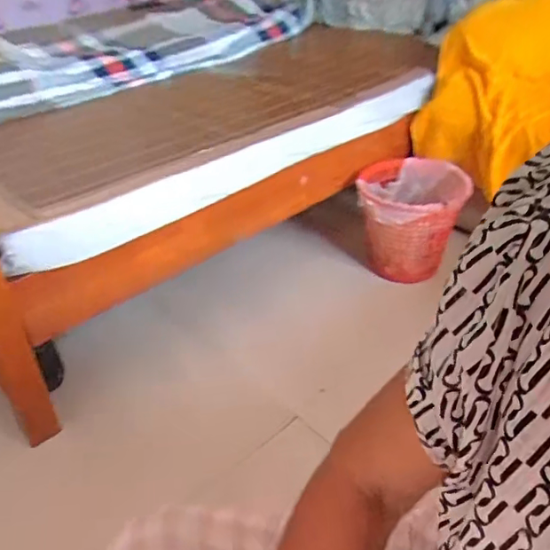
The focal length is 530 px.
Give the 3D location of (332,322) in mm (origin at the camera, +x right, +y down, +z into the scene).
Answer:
(161, 133, 1497)

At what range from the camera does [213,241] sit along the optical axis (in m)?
1.233

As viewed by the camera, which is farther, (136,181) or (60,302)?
(136,181)

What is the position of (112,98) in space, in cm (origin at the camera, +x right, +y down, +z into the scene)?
(-53.2, -57.8, 174.3)

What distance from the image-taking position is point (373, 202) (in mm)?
1354

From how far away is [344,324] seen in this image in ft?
4.906

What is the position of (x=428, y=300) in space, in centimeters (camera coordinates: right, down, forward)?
(43.1, 7.1, 149.2)

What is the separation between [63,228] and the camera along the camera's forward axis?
982 mm

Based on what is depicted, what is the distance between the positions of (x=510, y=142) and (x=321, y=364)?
781 mm

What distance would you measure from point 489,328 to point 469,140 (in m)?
1.335

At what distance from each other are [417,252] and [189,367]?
680 mm

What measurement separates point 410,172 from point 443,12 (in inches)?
44.32

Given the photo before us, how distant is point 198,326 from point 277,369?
0.798 ft

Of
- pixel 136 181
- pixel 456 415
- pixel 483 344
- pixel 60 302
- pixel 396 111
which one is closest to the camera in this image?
pixel 483 344

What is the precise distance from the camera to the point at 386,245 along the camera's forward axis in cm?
142.4

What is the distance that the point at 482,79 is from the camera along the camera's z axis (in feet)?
4.799

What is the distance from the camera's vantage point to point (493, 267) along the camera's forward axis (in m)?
0.253

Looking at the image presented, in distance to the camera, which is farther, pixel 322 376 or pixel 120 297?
pixel 322 376

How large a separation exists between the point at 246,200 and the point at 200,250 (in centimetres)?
15.6

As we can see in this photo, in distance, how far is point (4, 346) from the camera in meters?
0.970

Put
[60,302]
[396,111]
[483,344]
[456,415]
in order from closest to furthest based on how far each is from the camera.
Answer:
[483,344]
[456,415]
[60,302]
[396,111]

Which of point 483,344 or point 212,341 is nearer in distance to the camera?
point 483,344

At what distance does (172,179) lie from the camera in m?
1.085
